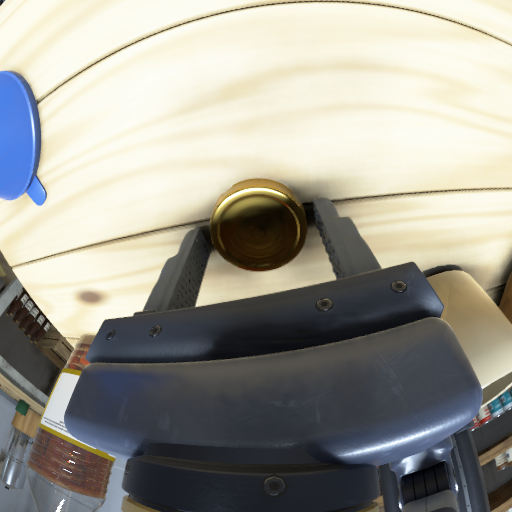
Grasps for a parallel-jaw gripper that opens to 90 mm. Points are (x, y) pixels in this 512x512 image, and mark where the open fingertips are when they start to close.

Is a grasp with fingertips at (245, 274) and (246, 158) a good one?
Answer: Yes

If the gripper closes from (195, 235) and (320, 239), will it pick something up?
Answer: No

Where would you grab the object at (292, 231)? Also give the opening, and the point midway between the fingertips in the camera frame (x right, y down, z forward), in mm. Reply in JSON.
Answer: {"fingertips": [[256, 274], [262, 159]], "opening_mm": 83, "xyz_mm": [2, -20, 154]}

